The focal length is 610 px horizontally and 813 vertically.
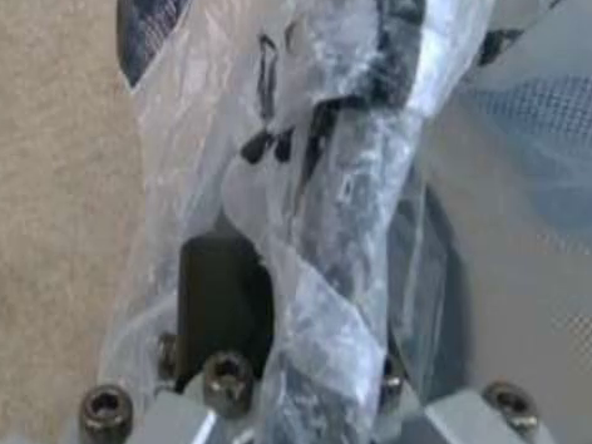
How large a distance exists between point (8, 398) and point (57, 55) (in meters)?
0.188

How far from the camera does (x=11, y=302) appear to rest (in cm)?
39.5

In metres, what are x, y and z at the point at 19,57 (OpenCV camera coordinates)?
(-0.201, -0.090, 0.418)

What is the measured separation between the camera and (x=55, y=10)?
1.421 ft

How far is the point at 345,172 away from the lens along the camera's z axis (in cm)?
9.9

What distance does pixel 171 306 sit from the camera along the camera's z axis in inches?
5.40

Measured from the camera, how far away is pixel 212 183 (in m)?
0.143

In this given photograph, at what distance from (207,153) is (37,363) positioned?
1.004 ft

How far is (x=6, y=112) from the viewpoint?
410mm

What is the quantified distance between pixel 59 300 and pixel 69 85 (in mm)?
119

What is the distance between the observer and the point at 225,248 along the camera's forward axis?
12.8cm

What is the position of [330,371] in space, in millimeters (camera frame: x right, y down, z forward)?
(5, 17, 96)

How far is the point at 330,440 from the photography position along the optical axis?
0.094 m

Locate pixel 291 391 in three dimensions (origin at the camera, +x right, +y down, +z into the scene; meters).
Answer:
(-0.001, 0.020, 0.094)

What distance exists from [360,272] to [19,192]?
371 millimetres

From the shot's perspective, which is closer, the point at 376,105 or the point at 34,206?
the point at 376,105

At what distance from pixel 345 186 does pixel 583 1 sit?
13.0cm

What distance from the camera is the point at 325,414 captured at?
95mm

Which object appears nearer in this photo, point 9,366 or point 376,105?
point 376,105
